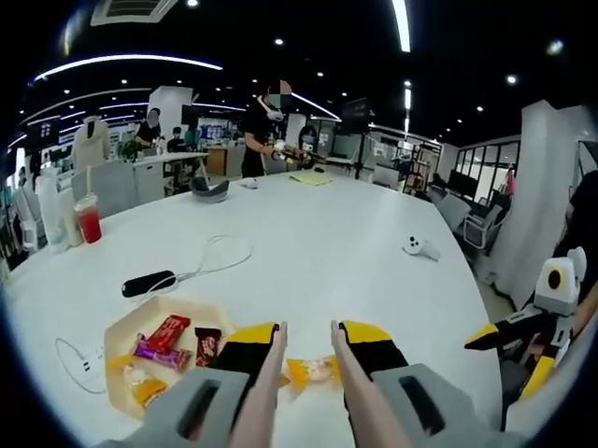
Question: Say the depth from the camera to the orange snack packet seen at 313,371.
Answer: 19.0 cm

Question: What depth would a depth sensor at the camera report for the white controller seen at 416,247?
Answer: 52.8 cm

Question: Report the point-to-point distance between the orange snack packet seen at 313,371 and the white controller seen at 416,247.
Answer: 48.4 cm

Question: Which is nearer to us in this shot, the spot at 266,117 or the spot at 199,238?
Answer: the spot at 199,238

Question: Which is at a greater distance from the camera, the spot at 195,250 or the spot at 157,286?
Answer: the spot at 195,250

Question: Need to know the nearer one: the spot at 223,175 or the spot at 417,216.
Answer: the spot at 417,216

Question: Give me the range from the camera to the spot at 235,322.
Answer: 26.3 cm

